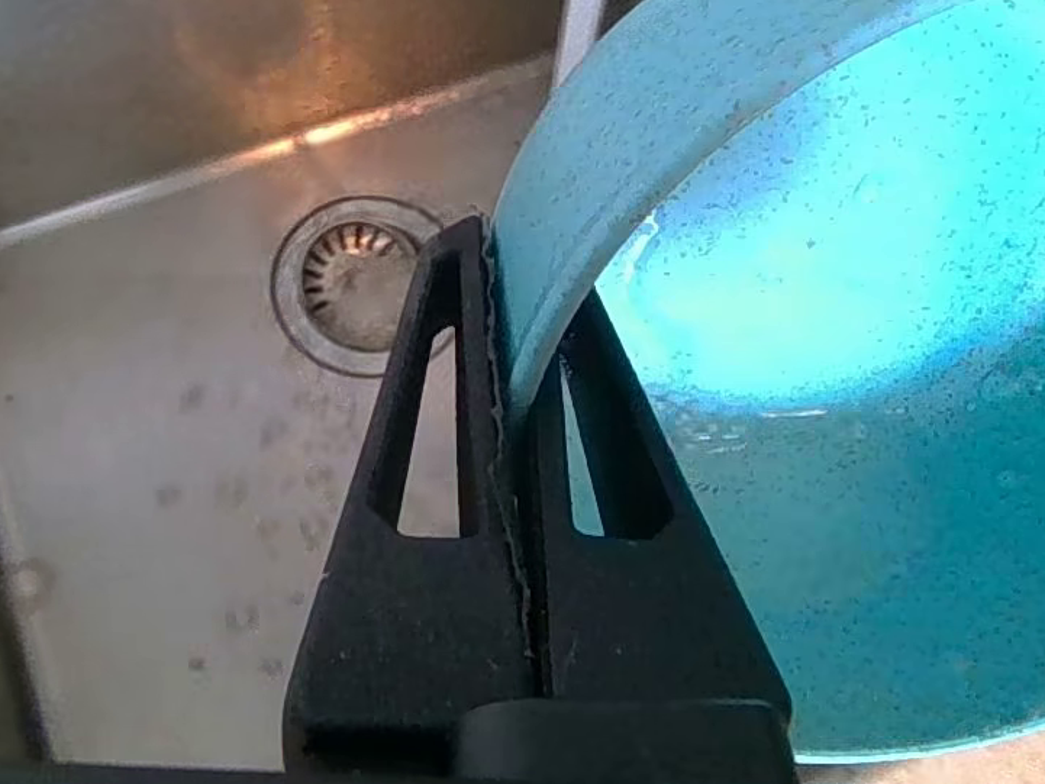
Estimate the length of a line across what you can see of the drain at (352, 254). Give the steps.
Real size ≈ 10.8 cm
Edges: (311, 357), (375, 198)
Size in the image = √((375 − 311)² + (357 − 198)²) = 171 px
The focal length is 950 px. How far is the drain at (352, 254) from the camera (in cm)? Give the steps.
Depth = focal length × real size / size in the image = 950 × 10.8 / 171 = 60.0 cm
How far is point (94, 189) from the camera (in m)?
0.56
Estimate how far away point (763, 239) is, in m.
0.17
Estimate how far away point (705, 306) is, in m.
0.18
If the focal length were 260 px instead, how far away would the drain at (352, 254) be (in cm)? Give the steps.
Depth = focal length × real size / size in the image = 260 × 10.8 / 171 = 16.4 cm
